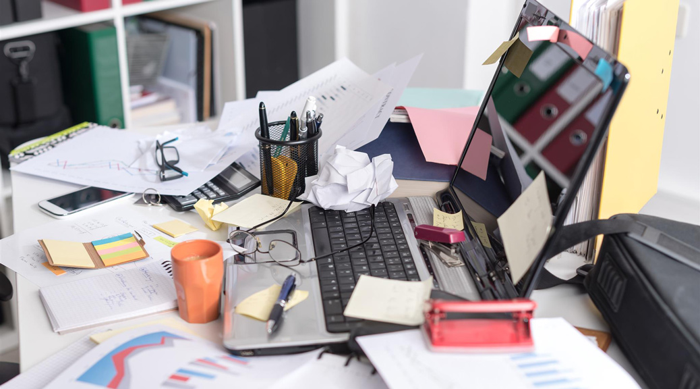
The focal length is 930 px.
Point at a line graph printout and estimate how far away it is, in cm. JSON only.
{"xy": [116, 161], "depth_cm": 119.5}
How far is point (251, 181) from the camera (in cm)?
114.2
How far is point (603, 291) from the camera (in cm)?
89.3
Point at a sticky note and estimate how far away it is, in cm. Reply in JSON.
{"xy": [526, 226], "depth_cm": 86.5}
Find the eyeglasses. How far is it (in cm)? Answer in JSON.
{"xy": [284, 247], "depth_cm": 97.1}
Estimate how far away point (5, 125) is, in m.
1.607
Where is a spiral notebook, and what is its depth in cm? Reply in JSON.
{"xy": [110, 298], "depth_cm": 90.8}
